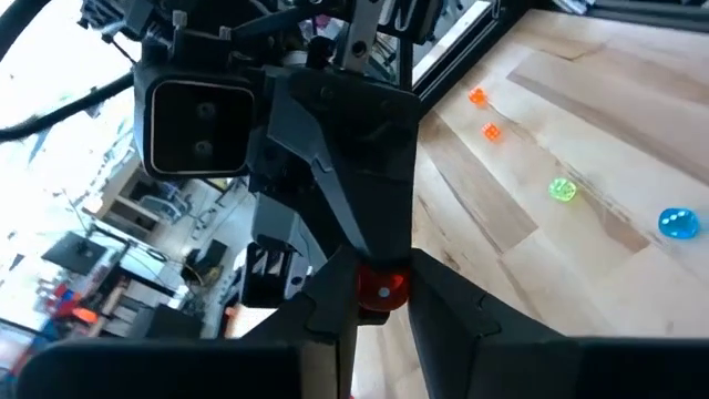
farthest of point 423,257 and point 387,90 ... point 387,90
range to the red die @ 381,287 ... 10 centimetres
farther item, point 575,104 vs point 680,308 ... point 575,104
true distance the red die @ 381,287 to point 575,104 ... 33 centimetres
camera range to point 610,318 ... 21 centimetres
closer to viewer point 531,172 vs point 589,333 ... point 589,333
